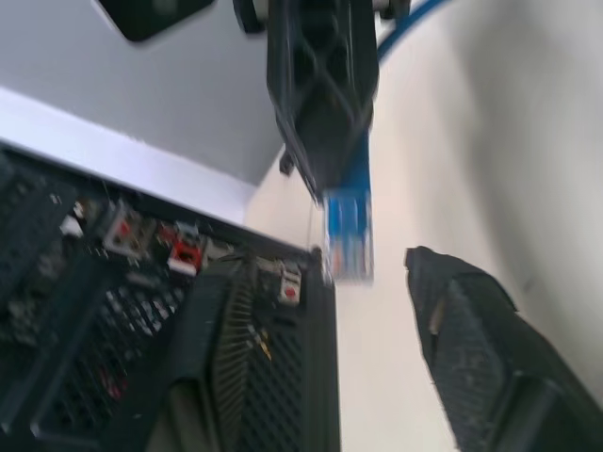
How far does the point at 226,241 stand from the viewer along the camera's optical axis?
0.282 metres

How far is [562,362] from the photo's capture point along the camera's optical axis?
6.1 centimetres

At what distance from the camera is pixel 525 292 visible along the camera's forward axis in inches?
5.56

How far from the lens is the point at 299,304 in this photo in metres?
0.273

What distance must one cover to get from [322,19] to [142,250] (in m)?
0.200

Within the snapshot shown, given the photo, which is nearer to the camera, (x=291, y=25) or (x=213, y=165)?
(x=291, y=25)

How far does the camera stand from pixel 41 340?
182 mm

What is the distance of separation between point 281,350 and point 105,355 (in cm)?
10.2

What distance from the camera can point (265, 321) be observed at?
251 millimetres

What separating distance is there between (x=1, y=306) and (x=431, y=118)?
0.888ft

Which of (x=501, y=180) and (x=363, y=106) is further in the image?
(x=501, y=180)

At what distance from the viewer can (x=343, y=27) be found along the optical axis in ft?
0.305

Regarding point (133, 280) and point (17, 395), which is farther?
point (133, 280)

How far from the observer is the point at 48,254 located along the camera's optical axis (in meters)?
0.210

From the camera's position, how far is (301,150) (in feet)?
0.290

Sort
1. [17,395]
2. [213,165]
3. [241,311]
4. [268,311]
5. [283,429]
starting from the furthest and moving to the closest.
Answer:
[213,165], [268,311], [283,429], [17,395], [241,311]

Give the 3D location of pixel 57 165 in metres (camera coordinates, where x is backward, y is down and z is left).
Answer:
(-0.254, -0.043, 0.169)

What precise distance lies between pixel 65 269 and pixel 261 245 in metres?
0.133

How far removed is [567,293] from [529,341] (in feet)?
0.274

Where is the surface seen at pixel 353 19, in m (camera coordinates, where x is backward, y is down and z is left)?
(-0.095, -0.054, -0.013)

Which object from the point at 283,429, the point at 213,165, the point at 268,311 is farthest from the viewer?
the point at 213,165

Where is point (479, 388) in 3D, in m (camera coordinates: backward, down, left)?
(-0.066, 0.029, -0.032)

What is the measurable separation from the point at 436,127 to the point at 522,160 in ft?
0.271
